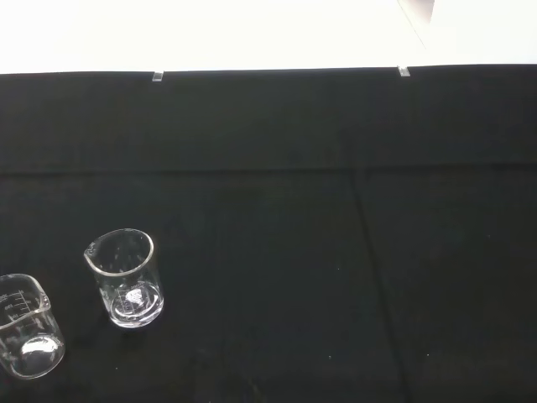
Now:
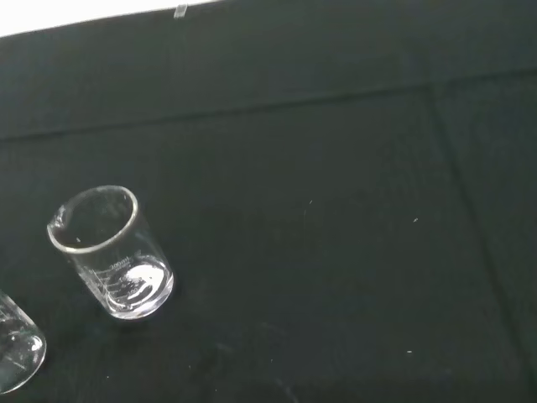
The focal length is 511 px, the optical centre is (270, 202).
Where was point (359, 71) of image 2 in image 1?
[305, 152]
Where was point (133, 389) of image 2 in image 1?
[136, 378]
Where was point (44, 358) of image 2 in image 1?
[63, 354]
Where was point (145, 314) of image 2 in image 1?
[142, 325]
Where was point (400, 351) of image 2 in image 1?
[325, 359]
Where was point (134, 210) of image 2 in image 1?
[151, 249]
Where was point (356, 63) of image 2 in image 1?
[302, 144]
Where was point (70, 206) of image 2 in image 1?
[98, 241]
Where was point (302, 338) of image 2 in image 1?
[259, 348]
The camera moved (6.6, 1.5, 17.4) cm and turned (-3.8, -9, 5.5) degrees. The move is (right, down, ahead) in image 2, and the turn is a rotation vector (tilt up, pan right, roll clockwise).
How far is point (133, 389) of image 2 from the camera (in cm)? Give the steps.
In image 1: (136, 378)
Lens distortion: small
Without the rotation = (136, 378) rotated by (3.8, 9, -5.5) degrees = (236, 345)
Disparity in x = 236 - 133 = 103 px
Pixels from centre = 236 - 270 = -34 px
Depth = (focal length · move right - pixels from centre · move ahead) / disparity = (511 · 6.6 - (-34) · 17.4) / 103 = (3372.6 - (-591.6)) / 103 = 3964.2 / 103 = 38.5 cm
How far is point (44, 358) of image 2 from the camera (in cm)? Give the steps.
In image 1: (63, 354)
Lens distortion: small
Without the rotation = (63, 354) rotated by (3.8, 9, -5.5) degrees = (167, 326)
Disparity in x = 167 - 44 = 123 px
Pixels from centre = 167 - 270 = -103 px
Depth = (focal length · move right - pixels from centre · move ahead) / disparity = (511 · 6.6 - (-103) · 17.4) / 123 = (3372.6 - (-1792.2)) / 123 = 5164.8 / 123 = 42.0 cm
